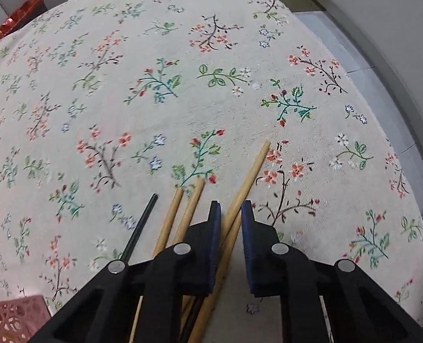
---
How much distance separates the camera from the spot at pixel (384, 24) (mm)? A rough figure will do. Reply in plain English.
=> By my estimate, the spot at pixel (384, 24) is 338 mm from the camera.
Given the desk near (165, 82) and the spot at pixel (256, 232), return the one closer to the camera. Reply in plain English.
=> In the comparison between the desk near (165, 82) and the spot at pixel (256, 232), the closer to the camera is the spot at pixel (256, 232).
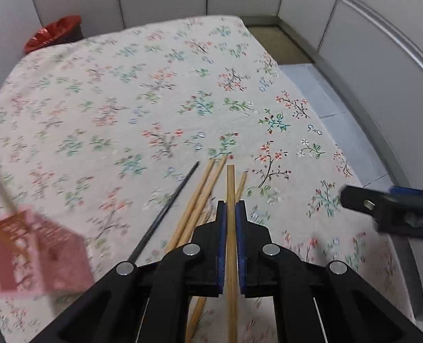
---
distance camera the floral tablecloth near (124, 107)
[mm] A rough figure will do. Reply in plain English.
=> The camera sees the floral tablecloth near (124, 107) at a depth of 289 mm.
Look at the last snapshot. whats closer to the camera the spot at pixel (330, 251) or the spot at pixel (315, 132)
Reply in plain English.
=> Of the two, the spot at pixel (330, 251) and the spot at pixel (315, 132), the one nearest the camera is the spot at pixel (330, 251).
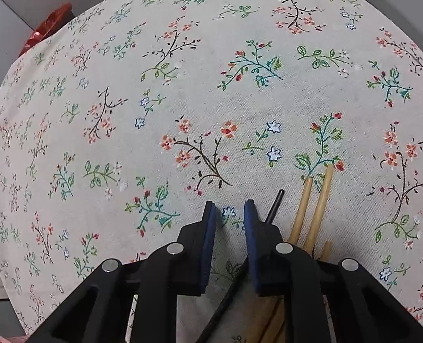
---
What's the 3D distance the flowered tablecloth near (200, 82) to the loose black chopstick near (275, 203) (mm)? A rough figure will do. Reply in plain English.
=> Taking depth into account, the flowered tablecloth near (200, 82) and the loose black chopstick near (275, 203) are 100 mm apart.
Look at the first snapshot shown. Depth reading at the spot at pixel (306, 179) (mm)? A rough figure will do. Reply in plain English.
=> The z-distance from the camera to the spot at pixel (306, 179) is 136 mm.
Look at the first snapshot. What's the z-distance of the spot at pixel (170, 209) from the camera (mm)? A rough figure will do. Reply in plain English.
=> From the lens, the spot at pixel (170, 209) is about 139 mm away.
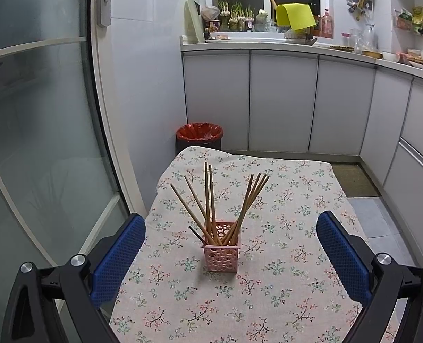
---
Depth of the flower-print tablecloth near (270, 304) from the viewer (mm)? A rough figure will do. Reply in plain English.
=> The camera sees the flower-print tablecloth near (270, 304) at a depth of 355 mm.
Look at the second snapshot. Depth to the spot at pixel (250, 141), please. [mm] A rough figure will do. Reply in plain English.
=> The camera is separated from the spot at pixel (250, 141) by 266 mm.
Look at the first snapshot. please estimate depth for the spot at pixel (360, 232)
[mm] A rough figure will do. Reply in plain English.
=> The camera sees the spot at pixel (360, 232) at a depth of 122 mm.
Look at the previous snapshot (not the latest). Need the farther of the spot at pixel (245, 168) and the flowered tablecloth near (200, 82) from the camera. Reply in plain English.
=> Between the spot at pixel (245, 168) and the flowered tablecloth near (200, 82), the object deeper in the scene is the flowered tablecloth near (200, 82).
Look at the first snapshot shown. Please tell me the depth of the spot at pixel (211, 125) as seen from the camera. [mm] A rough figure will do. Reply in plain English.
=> The spot at pixel (211, 125) is at a depth of 151 mm.
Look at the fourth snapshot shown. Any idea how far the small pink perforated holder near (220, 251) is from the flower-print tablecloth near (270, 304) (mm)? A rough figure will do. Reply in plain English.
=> Measured point to point, the small pink perforated holder near (220, 251) and the flower-print tablecloth near (270, 304) are 154 mm apart.
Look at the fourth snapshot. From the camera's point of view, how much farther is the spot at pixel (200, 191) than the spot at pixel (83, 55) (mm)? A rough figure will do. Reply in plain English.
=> Seen from the camera, the spot at pixel (200, 191) lies further off than the spot at pixel (83, 55) by about 373 mm.
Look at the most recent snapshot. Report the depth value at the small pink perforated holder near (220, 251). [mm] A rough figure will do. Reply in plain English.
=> From where the picture was taken, the small pink perforated holder near (220, 251) is about 396 mm away.
